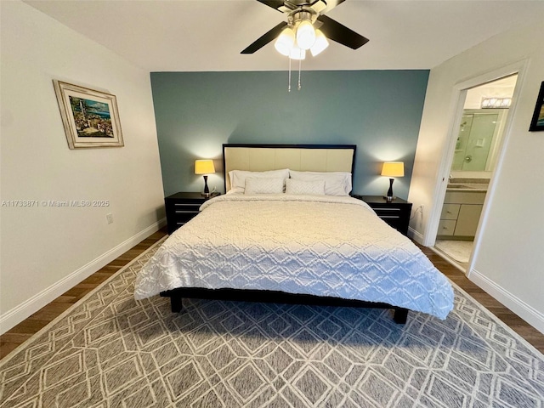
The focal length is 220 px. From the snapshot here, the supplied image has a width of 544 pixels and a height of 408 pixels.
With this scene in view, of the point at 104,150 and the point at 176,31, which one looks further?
the point at 104,150

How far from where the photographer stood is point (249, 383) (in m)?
1.29

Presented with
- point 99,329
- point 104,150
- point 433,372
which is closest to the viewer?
point 433,372

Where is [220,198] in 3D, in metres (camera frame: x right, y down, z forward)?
(-0.66, -0.07, 2.80)

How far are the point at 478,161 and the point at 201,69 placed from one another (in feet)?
14.7

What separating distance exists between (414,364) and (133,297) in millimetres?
2287

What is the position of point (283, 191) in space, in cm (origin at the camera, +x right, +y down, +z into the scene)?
(17, -18, 314)

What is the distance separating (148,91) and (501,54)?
4.16 metres

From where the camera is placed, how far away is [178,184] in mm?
3682

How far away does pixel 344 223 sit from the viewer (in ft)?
6.39

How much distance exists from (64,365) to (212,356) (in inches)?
36.3

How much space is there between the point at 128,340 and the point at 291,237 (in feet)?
4.55

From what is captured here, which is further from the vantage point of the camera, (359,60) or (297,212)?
(359,60)

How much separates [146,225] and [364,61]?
12.4 feet

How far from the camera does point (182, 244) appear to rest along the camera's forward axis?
162 centimetres

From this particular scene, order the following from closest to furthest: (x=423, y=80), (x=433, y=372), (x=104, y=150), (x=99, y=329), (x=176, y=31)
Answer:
(x=433, y=372) → (x=99, y=329) → (x=176, y=31) → (x=104, y=150) → (x=423, y=80)

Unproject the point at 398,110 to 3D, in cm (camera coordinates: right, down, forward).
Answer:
(185, -138, 319)

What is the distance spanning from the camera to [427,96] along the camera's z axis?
10.0ft

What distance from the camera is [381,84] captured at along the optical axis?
312 cm

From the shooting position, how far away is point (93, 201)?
2361mm

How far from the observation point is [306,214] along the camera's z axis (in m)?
2.20

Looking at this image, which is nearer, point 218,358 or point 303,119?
point 218,358

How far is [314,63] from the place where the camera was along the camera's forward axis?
284cm
